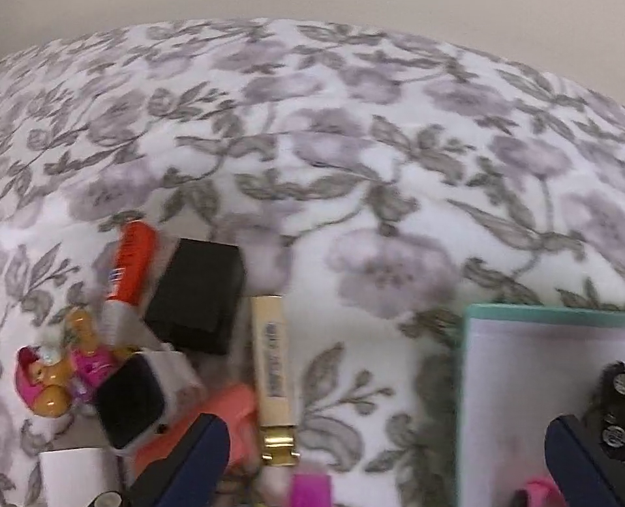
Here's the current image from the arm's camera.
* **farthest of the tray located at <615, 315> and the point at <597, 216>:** the point at <597, 216>
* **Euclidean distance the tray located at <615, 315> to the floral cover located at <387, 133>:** 7.8 in
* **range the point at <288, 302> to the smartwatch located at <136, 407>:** 3.9 in
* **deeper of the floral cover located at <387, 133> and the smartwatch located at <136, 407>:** the floral cover
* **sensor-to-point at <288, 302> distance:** 8.5 in
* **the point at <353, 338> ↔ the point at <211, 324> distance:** 2.8 in
